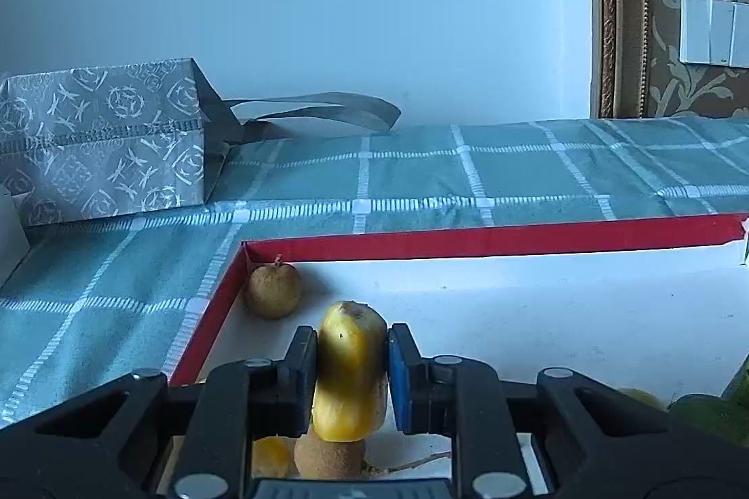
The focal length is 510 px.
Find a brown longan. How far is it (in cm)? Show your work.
Location: (274, 291)
Endpoints: (264, 318), (284, 262)
Span in the image = sqrt((284 - 264)^2 + (318 - 262)^2) = 59 px
Real span: about 3.2 cm
Depth = focal length * real span / span in the image = 510 * 3.2 / 59 = 27.7 cm
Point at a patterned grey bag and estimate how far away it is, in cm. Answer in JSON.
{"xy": [86, 140], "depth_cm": 37.9}
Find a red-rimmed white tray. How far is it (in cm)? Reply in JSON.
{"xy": [493, 232], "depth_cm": 26.8}
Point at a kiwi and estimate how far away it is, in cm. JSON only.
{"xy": [328, 457], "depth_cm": 16.4}
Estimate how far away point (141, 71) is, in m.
0.354
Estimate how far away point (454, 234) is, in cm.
27.1
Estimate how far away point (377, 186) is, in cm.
40.4
